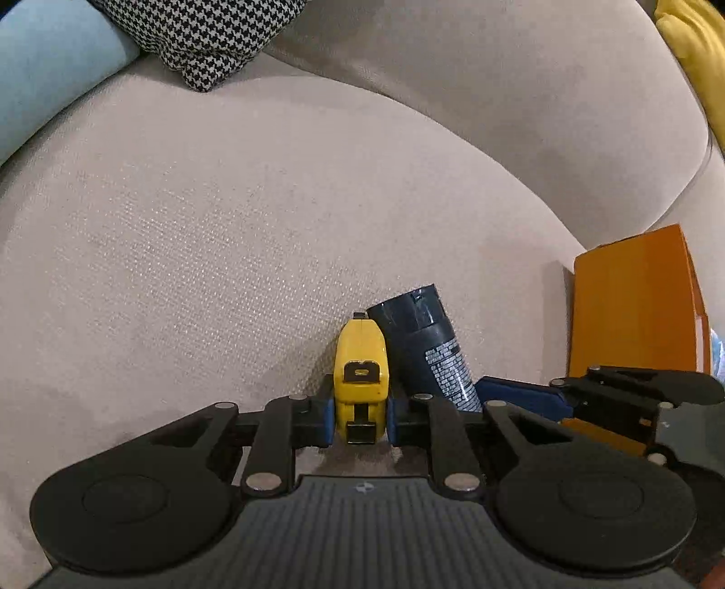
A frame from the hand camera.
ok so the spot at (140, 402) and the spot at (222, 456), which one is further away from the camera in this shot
Looks like the spot at (140, 402).
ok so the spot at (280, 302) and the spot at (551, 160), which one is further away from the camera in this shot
Looks like the spot at (551, 160).
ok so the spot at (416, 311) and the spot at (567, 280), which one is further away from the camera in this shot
Looks like the spot at (567, 280).
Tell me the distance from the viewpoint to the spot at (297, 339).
Close to 18.6 centimetres.
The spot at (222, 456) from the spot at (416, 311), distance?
I get 11.8 centimetres.
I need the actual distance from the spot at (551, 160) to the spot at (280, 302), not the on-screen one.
Somewhere around 32.2 centimetres.
